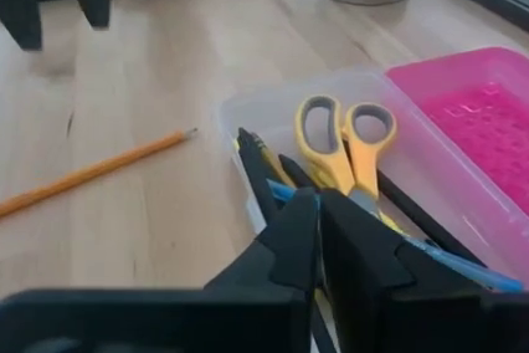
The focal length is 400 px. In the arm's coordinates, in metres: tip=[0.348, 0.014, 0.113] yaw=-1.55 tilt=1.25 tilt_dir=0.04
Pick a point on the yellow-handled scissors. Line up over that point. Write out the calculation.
Yellow-handled scissors: pixel (350, 175)
Where the gripper would land: below the image
Error right in the image ≈ 0.028 m
Error up in the image ≈ 0.116 m
Image right, in the arm's axes = (cos(yaw), sin(yaw)) = (cos(-1.55), sin(-1.55)) = (0.021, -1.000)
Image up, in the arm's axes = (-sin(yaw), cos(yaw)) = (1.000, 0.021)
Move = error right × image right + error up × image up = 0.028 × (0.021, -1.000) + 0.116 × (1.000, 0.021) = (0.117, -0.026) m
New position = tip + move = (0.348, 0.014) + (0.117, -0.026) = (0.465, -0.012) m
Length of the move = √(0.117² + (-0.026)²) = 0.120 m
Lined up before the move (within 0.02 m)? 0.120 ≥ 0.02, so no
